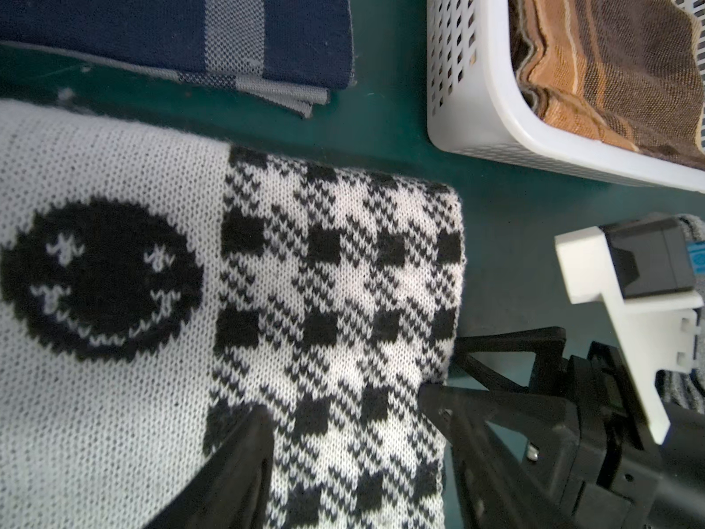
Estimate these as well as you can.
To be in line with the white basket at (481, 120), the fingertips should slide 2.4 inches right.
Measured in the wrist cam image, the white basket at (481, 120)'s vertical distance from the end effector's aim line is 3.1 inches up.
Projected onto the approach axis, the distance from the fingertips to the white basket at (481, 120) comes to 4.4 inches.
